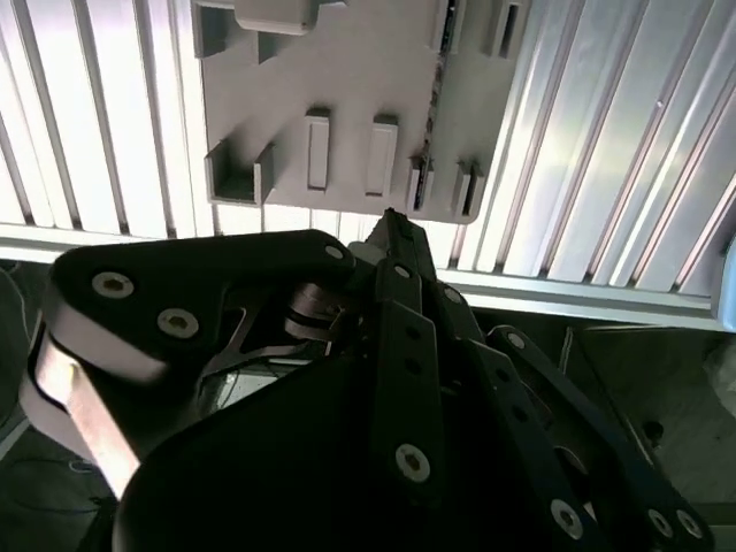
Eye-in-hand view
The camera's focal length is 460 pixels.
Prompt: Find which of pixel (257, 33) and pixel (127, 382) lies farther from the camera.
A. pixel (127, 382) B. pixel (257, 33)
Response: B

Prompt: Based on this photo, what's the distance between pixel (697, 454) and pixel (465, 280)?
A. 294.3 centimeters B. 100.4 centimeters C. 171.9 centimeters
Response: C

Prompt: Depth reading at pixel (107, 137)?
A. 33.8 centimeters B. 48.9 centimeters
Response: A

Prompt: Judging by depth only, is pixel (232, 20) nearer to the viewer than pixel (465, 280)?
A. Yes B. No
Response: A

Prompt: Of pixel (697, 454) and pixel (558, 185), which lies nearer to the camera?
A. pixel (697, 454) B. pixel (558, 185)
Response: B

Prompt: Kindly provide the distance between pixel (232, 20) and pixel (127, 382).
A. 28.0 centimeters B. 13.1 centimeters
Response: A

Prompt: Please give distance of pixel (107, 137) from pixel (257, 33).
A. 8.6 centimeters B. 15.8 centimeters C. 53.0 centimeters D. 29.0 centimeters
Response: B

